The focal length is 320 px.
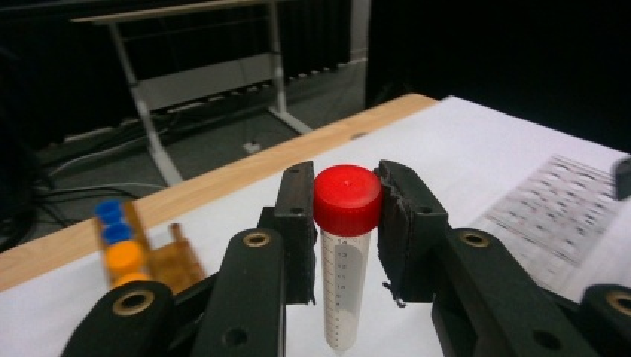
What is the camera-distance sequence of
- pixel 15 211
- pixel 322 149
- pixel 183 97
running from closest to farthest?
1. pixel 322 149
2. pixel 15 211
3. pixel 183 97

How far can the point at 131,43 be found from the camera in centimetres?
160.5

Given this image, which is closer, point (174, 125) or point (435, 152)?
point (435, 152)

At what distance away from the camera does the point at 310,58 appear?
2.481 m

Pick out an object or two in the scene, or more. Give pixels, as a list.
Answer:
- clear graduated tube (346, 290)

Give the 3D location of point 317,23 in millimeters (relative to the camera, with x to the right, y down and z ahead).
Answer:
(16, -1146, 2363)

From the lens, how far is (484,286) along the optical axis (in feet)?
0.182

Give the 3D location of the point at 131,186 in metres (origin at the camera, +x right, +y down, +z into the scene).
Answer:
(-0.847, 0.035, 1.482)

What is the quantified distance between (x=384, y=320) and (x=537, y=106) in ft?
3.050

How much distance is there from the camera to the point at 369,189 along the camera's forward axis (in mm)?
88

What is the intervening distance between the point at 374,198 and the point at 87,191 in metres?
1.745

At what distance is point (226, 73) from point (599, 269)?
5.658ft

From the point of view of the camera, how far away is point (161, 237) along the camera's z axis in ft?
1.252

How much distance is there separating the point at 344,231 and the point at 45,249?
467mm

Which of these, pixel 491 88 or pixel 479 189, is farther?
pixel 491 88

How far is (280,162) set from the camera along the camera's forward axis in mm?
538

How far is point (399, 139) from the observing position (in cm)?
55.2

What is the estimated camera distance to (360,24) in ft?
8.713
